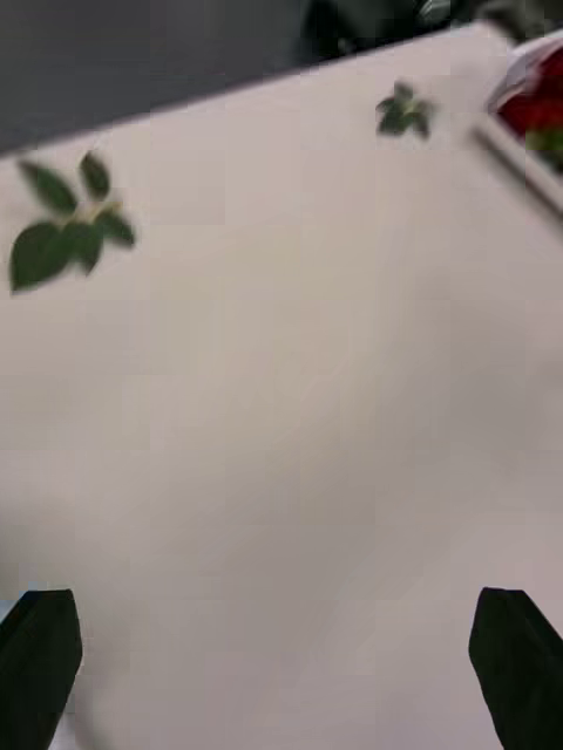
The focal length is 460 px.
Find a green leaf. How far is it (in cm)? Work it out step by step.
Position in the image: (52, 189)
Opposite edges: (36, 195), (60, 177)
Apparent size = √((60 - 36)² + (195 - 177)²) = 30 px
Real size ≈ 3.0 cm
Distance from the camera = focal length × real size / apparent size = 460 × 3.0 / 30 = 46.0 cm
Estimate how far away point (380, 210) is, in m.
0.613
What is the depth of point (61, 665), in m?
0.093
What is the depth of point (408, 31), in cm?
222.7
